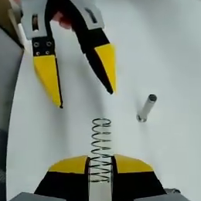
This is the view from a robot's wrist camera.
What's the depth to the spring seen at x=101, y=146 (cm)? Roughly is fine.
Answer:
It's roughly 22 cm from the lens.
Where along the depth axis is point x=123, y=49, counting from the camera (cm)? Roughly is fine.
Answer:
Its depth is about 32 cm.
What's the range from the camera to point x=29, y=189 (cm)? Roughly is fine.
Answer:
That's 18 cm.
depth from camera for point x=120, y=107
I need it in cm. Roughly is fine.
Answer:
It's 25 cm away.
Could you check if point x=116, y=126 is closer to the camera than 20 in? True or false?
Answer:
true
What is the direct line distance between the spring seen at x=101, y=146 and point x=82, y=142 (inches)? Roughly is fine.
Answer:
Somewhere around 1 in.
